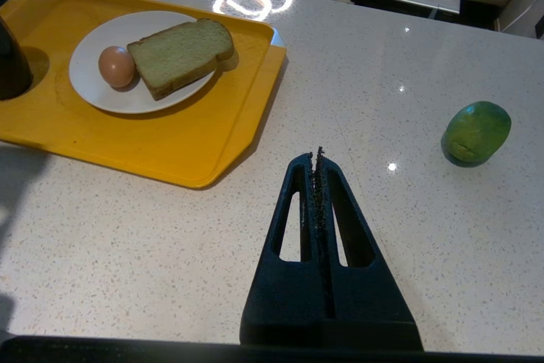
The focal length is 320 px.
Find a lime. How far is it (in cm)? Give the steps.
Pixel: (478, 129)
Opposite edges: (461, 161), (492, 103)
Apparent size = √((492 − 461)² + (161 − 103)²) = 66 px
Physical size ≈ 6.7 cm
Distance from the camera = focal length × physical size / apparent size = 320 × 6.7 / 66 = 32.5 cm
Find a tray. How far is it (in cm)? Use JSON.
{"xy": [176, 145], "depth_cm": 38.1}
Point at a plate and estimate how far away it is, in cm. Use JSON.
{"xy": [131, 26], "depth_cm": 46.3}
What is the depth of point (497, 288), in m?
0.315
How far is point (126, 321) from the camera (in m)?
0.289
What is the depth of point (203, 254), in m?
0.321
